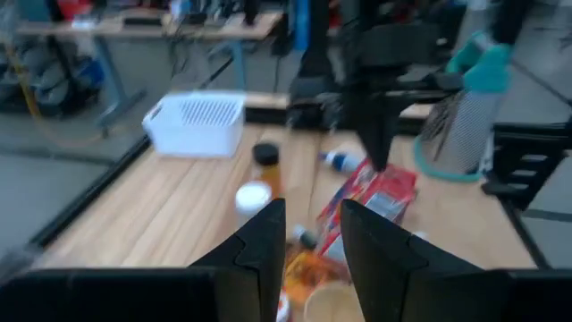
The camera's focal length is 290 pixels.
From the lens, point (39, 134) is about 234.1 cm away.
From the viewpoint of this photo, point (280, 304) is 26.8 cm away.
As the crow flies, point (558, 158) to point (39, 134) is 314.8 cm.
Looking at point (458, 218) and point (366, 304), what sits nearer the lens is point (366, 304).
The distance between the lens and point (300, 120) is 72.2 cm.
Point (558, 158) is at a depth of 65.0 cm.
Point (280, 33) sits 214.8 cm from the camera.
